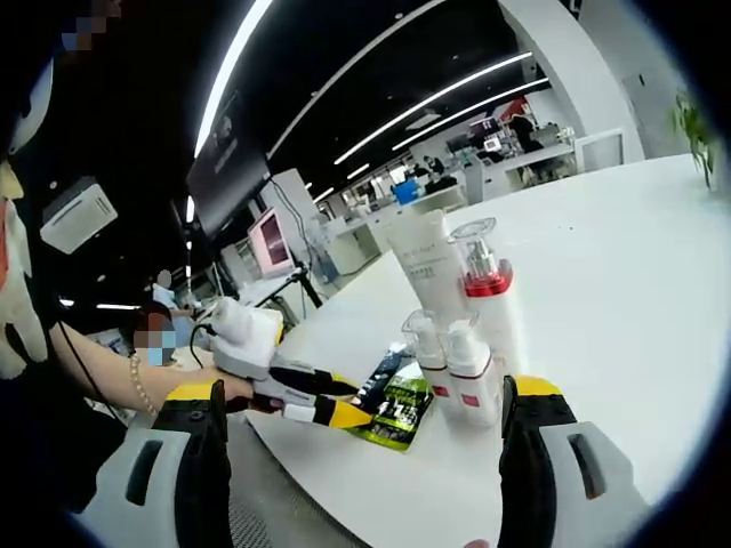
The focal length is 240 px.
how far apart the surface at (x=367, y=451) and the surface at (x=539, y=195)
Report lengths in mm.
919

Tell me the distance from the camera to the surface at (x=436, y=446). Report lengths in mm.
179

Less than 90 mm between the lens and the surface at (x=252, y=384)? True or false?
False.

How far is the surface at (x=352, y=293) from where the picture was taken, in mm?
740

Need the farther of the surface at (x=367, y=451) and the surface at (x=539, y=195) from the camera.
surface at (x=539, y=195)

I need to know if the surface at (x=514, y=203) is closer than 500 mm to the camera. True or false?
False.

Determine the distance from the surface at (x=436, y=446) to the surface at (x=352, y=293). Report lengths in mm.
580

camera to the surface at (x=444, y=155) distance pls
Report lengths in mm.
4892

